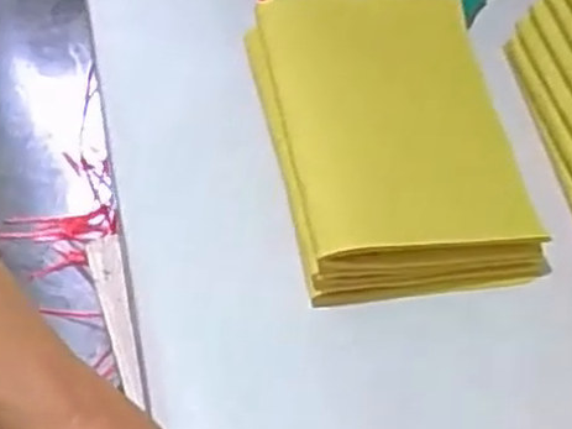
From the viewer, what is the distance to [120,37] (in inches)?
21.48

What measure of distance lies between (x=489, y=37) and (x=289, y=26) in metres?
0.150

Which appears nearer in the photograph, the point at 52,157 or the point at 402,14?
the point at 402,14

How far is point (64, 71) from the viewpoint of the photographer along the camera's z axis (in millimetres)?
1780

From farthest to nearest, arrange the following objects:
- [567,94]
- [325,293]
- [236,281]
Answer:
[236,281] > [567,94] > [325,293]

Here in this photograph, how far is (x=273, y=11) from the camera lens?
0.507m

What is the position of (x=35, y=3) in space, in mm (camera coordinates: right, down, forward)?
(-488, -411, 1808)

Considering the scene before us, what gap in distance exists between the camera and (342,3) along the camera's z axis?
1.669 ft

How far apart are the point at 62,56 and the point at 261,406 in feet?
4.070

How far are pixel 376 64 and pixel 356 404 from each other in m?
0.273

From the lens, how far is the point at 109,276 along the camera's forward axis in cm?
70.1

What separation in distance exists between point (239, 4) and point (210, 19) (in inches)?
0.88

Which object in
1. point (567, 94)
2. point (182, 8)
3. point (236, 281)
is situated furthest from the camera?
point (236, 281)

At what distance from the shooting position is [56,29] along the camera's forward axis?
5.823 ft

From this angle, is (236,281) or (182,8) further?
(236,281)

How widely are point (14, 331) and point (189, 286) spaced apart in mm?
355

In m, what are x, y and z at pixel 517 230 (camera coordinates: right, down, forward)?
(0.107, 0.008, 0.444)

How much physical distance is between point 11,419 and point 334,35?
0.937ft

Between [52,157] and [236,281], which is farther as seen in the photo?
[52,157]

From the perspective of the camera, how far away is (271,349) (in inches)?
26.59

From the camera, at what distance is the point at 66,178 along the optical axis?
162.0 centimetres

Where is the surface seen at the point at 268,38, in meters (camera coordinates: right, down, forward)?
(-0.009, -0.093, 0.503)

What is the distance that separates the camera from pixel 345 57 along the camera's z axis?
500mm
